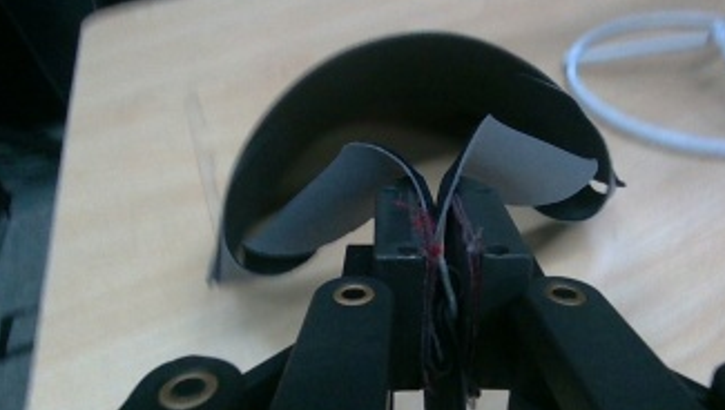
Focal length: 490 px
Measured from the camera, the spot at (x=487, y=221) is 8.8 centimeters away.
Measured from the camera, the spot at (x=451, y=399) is 8.5 centimeters away.
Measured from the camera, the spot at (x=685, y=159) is 22.0 centimeters away.
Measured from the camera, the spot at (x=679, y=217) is 19.8 centimeters away.
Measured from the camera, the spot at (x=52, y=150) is 131.4 centimeters away.
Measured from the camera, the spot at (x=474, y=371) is 8.2 centimeters away.
